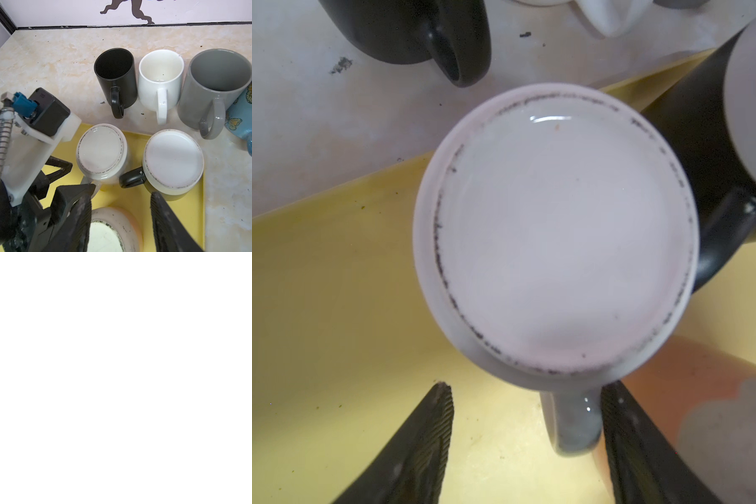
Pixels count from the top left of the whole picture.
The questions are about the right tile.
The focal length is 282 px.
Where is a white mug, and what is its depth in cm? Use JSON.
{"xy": [554, 227], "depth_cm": 7.5}
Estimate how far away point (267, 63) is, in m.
0.149
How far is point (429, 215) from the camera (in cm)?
7.2
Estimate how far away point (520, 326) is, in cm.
7.2
